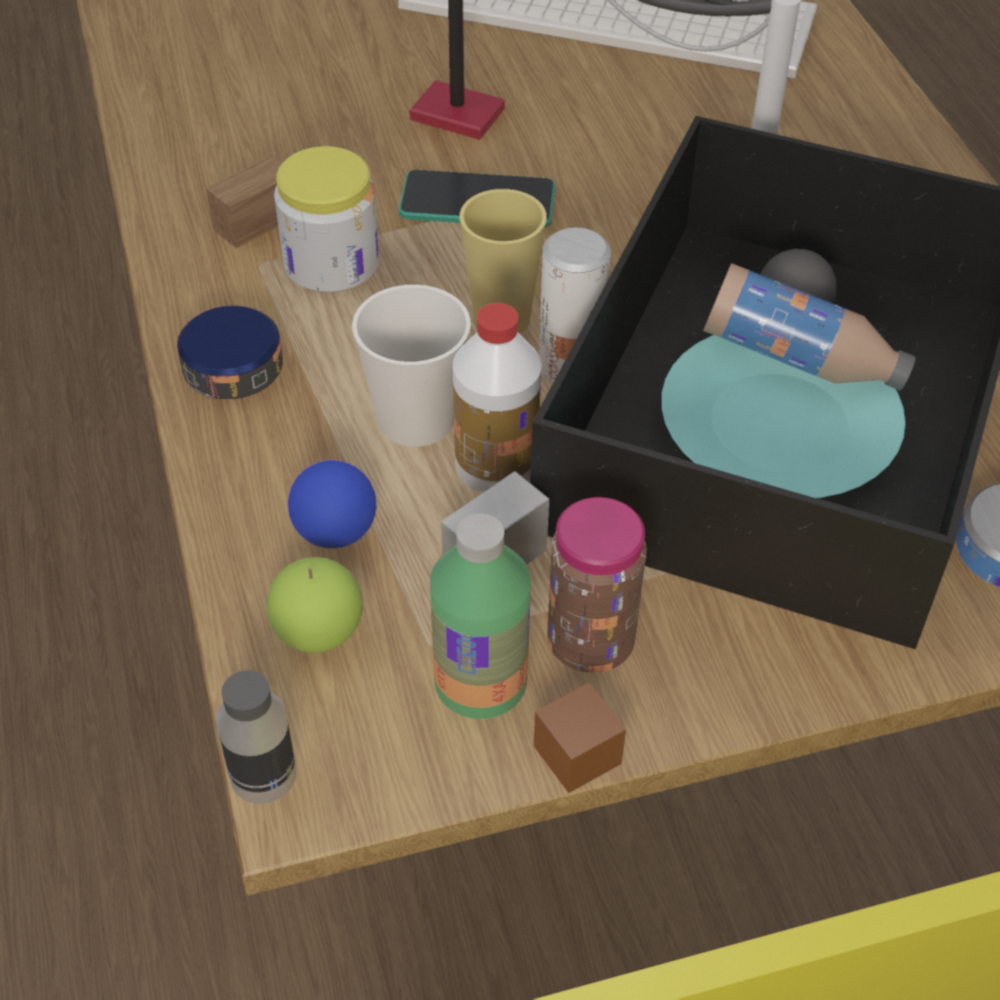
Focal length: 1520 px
(1) Tell me the distance between the ball seen at (332, 504) and the jar seen at (595, 584).
Solution: about 0.221 metres
(2) How long would a straight line from the cup seen at (411, 336) to the bottle seen at (480, 621) be?
Solution: about 0.336 metres
(3) Need depth of the ball seen at (332, 504) from the camera.
Solution: about 1.108 metres
(4) What's the distance to the jar seen at (595, 584) from the camera position?
Solution: about 1.000 metres
(5) The cup seen at (411, 336): how much farther than the bottle seen at (480, 621)?
Solution: about 0.256 metres
(6) Quick sanity check: the surface at (297, 254) more than 1 metre out from the camera? Yes or no?
Solution: yes
(7) Can you estimate how far the surface at (297, 254) is from the surface at (548, 540)?
Solution: about 0.359 metres
(8) The surface at (9, 690) vs the surface at (548, 540): is the first one nearer the camera? Yes or no?
Solution: no
